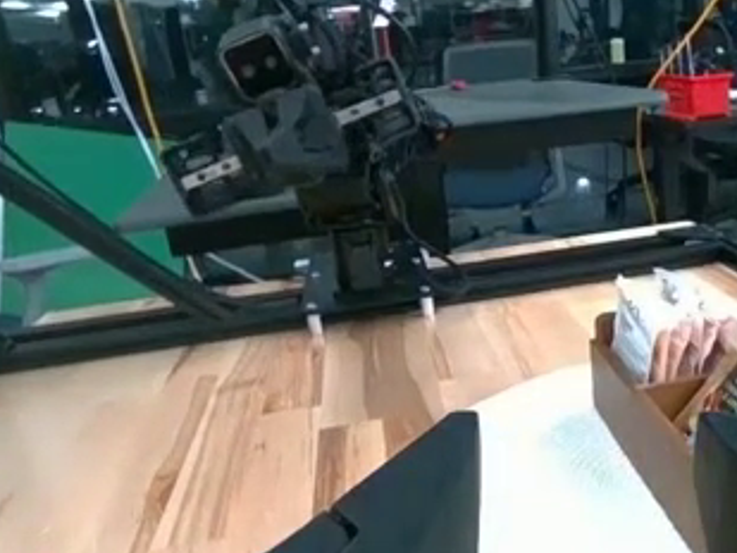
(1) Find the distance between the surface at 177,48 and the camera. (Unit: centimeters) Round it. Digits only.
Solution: 347
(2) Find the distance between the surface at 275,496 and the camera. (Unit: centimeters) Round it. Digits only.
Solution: 48
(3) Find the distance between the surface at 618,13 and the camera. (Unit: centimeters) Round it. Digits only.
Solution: 343
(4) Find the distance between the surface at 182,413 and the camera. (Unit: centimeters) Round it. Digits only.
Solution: 62
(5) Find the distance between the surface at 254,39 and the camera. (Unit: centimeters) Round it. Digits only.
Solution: 59
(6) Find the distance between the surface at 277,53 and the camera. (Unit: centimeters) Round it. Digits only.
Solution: 59
